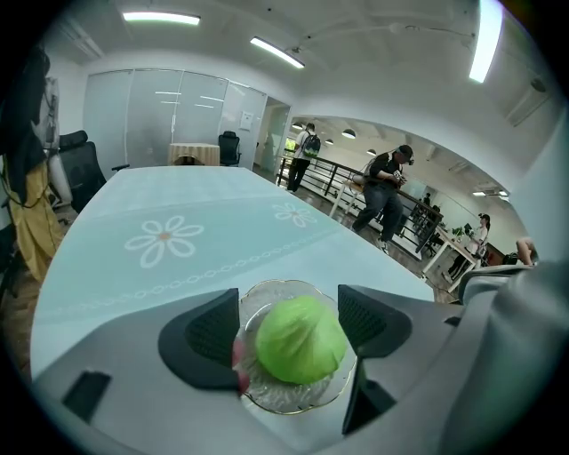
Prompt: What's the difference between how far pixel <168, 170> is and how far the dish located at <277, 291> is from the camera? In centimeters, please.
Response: 35.2 cm.

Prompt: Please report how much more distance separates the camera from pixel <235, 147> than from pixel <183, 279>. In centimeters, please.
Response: 259.6 cm.

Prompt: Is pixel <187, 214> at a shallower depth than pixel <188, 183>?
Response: Yes.

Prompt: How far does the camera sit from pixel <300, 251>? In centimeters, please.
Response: 29.6 cm.

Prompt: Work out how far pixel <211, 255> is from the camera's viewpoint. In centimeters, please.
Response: 21.8 cm.

